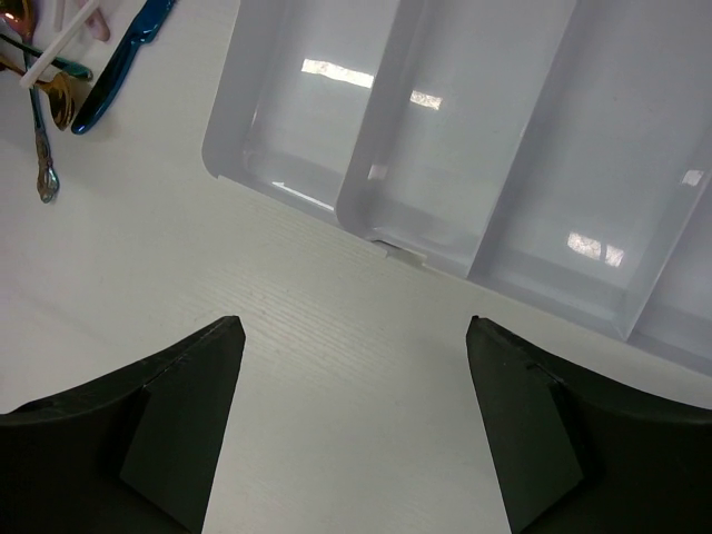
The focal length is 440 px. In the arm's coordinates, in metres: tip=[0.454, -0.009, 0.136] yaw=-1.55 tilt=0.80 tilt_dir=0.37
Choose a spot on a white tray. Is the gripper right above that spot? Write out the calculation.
White tray: pixel (277, 193)
Spot straight below the gripper: (426, 275)
Error right in the image ~ -0.101 m
Error up in the image ~ 0.052 m
Image right, in the arm's axes = (cos(yaw), sin(yaw)) = (cos(-1.55), sin(-1.55)) = (0.021, -1.000)
Image up, in the arm's axes = (-sin(yaw), cos(yaw)) = (1.000, 0.021)
Move = error right * image right + error up * image up = -0.101 * (0.021, -1.000) + 0.052 * (1.000, 0.021) = (0.050, 0.102) m
New position = tip + move = (0.454, -0.009) + (0.050, 0.102) = (0.504, 0.093) m
Length of the move = sqrt(0.050**2 + 0.102**2) = 0.114 m
Lined up (within 0.02 m)? 0.114 >= 0.02, so no
